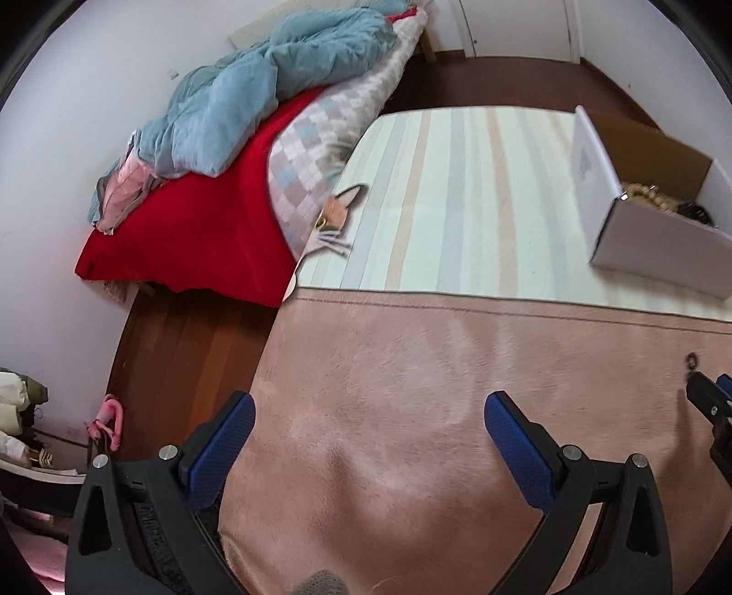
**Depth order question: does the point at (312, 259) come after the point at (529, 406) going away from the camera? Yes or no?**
yes

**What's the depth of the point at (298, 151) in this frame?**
0.331 m

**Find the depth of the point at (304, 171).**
0.328 m

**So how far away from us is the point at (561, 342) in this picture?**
0.148 m

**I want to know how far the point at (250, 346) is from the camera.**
0.831 m

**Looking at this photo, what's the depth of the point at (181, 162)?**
0.344 m

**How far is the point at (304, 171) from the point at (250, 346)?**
0.650 m

